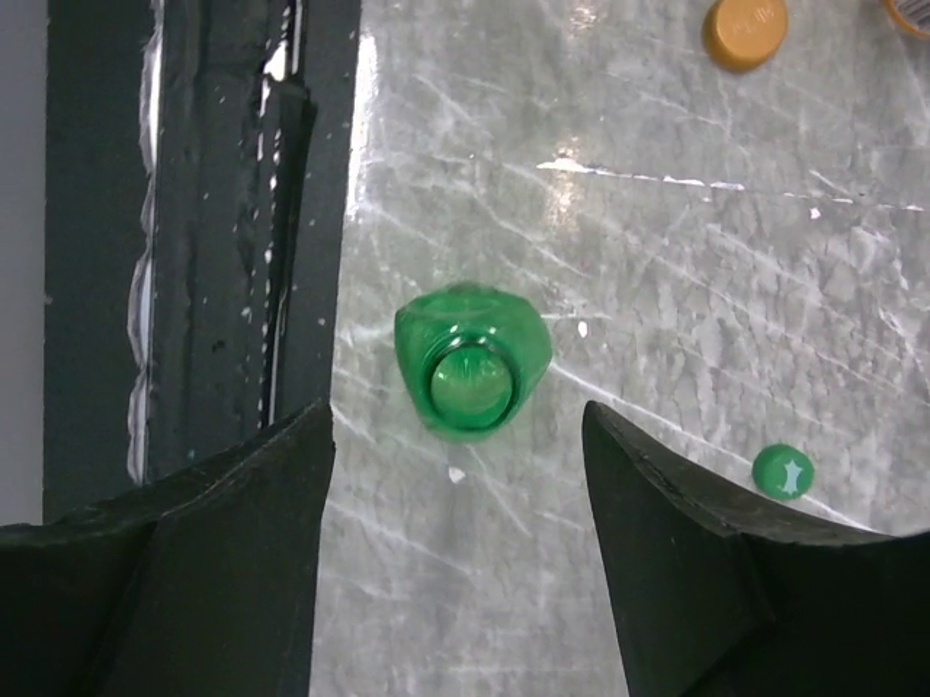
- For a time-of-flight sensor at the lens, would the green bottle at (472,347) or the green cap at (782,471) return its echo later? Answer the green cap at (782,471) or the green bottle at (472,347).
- the green cap
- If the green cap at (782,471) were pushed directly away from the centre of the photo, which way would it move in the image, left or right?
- right
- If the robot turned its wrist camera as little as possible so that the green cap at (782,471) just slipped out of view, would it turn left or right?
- left
